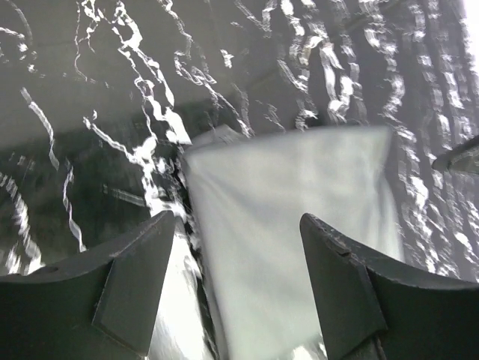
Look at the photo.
Estimate the distance from the fingertips to the grey cloth at (251, 187).
97 mm
